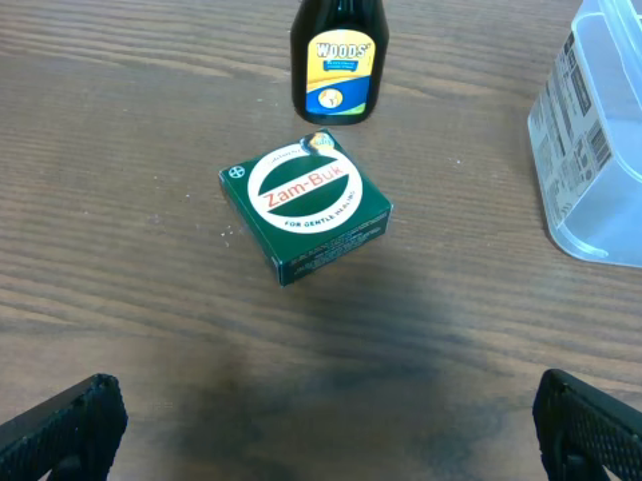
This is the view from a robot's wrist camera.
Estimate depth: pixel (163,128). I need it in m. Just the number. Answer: 0.27
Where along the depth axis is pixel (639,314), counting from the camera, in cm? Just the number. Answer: 21
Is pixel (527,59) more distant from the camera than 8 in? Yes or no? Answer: Yes.
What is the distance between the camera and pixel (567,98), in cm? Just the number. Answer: 22
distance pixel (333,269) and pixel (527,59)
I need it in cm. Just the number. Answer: 23
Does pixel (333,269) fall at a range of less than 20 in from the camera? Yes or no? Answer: Yes.
